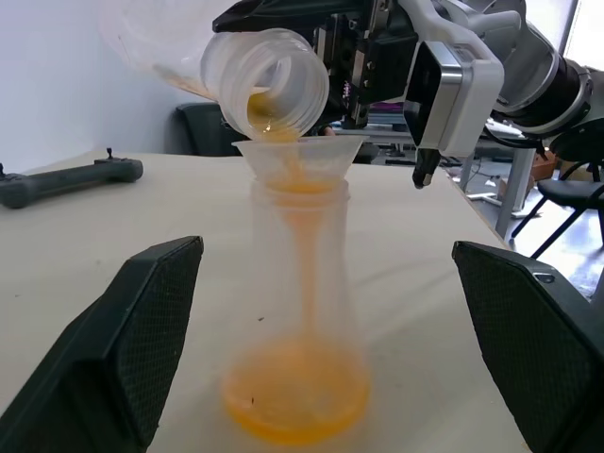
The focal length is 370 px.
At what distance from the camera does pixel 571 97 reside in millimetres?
291

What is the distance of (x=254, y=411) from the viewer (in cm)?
20.5

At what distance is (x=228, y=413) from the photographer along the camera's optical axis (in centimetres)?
20.7

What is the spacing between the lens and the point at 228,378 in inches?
9.03

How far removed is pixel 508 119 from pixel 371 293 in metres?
0.186

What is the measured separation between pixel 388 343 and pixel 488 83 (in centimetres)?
18.7

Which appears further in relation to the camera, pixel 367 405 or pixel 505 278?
pixel 367 405

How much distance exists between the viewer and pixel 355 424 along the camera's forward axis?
0.203 meters

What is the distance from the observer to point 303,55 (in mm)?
165

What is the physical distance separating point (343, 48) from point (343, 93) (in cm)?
2.2

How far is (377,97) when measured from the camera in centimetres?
18.9

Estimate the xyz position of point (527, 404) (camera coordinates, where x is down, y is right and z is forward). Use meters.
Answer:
(0.034, 0.043, 0.070)

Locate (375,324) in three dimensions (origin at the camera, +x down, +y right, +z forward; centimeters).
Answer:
(7.5, 5.6, 28.6)

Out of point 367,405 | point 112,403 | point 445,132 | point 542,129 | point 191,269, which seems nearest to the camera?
point 112,403

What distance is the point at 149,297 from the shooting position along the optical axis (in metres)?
0.068

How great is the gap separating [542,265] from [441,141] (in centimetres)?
9.5

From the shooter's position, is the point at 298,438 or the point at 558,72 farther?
the point at 558,72

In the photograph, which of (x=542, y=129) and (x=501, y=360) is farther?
(x=542, y=129)

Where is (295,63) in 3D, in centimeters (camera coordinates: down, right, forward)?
(-7.3, -0.2, 16.7)

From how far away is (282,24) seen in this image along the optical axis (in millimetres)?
174

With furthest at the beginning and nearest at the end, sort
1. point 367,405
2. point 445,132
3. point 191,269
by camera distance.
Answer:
point 367,405 > point 445,132 > point 191,269

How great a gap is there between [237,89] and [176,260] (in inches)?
4.19

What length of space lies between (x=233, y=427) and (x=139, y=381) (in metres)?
0.159
